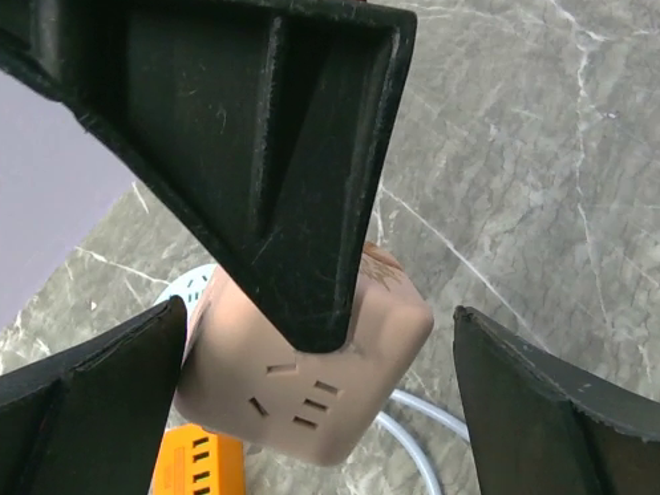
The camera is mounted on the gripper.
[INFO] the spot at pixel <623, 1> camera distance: 0.437 m
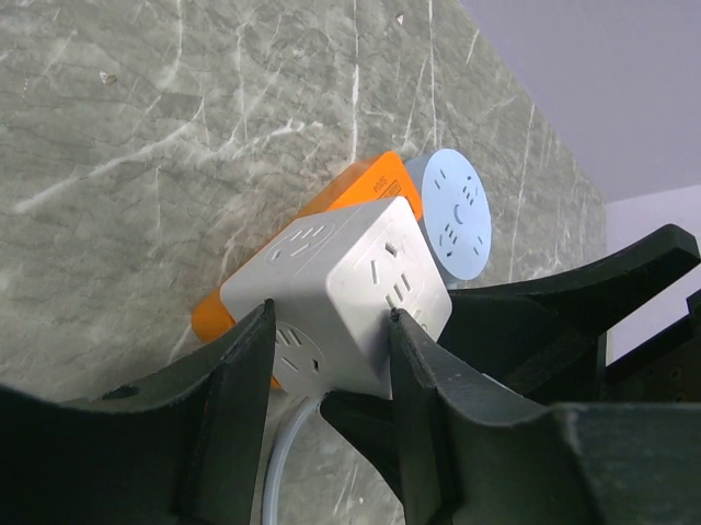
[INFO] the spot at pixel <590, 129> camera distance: 0.604 m
